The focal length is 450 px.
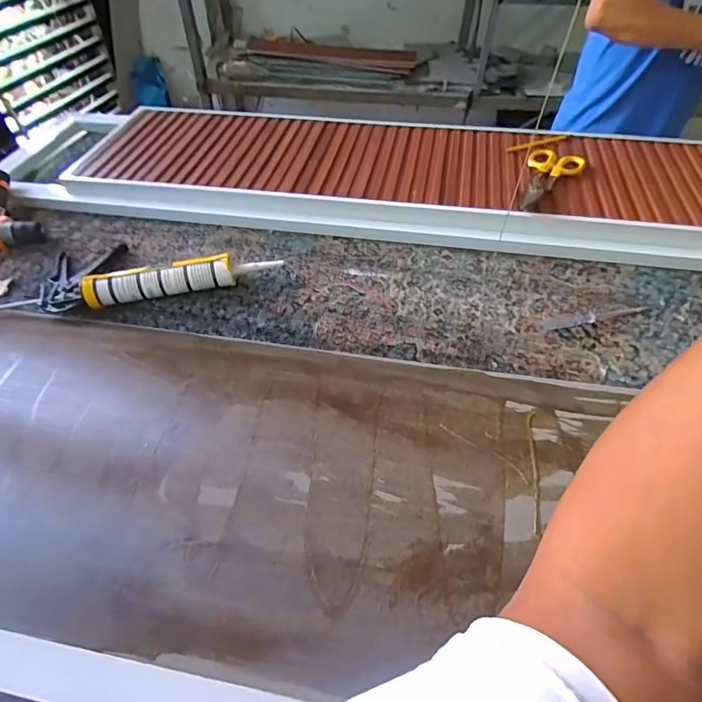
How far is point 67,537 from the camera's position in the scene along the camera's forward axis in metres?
0.49

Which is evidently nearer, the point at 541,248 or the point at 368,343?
the point at 368,343

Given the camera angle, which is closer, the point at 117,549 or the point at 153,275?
the point at 117,549

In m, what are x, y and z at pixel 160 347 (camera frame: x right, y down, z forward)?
(-0.284, -0.004, 0.676)

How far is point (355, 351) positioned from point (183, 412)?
270mm

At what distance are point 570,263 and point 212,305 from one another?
64.6 centimetres

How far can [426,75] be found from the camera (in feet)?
6.78

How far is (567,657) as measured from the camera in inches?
5.63

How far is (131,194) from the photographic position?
99.9 cm

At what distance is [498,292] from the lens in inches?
30.83

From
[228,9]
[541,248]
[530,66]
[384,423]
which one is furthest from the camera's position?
[228,9]

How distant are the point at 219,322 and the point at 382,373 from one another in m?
0.30

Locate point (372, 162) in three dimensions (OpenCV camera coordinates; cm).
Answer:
(4.6, -40.8, 99.7)

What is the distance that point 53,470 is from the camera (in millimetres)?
517

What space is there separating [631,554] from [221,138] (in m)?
1.18

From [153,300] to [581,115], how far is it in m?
1.27

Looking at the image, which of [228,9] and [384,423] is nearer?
[384,423]

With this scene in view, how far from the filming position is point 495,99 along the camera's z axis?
1915mm

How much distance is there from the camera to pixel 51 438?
21.23 inches

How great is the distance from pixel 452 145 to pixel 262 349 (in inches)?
26.65

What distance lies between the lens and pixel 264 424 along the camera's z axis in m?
0.54

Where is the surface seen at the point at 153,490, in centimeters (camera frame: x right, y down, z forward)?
(-21.6, 15.4, 49.3)

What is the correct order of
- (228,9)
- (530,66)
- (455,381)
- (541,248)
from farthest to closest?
(228,9) > (530,66) > (541,248) > (455,381)
